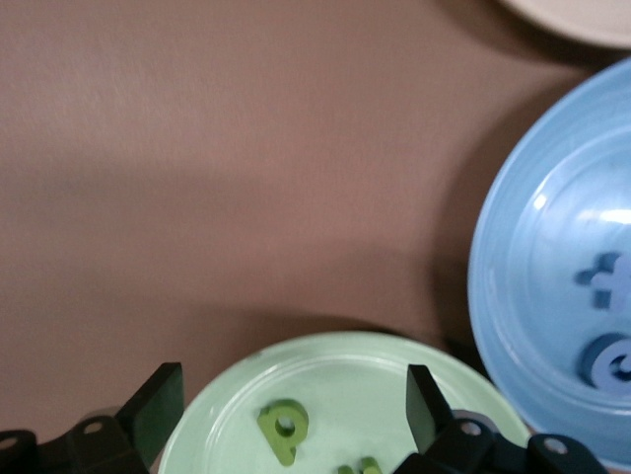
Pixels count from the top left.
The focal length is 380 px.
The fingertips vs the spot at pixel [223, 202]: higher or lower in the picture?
lower

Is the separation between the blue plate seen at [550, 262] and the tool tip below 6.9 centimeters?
no

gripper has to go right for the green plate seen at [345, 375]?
yes

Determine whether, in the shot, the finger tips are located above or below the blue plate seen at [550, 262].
below

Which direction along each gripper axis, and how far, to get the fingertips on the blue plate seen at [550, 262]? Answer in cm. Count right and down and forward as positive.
(13, -5, 3)

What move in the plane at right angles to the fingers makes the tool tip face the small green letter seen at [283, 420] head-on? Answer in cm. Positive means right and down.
(-1, 4)

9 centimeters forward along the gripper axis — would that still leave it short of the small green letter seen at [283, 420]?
no

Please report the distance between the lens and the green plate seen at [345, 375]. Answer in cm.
20

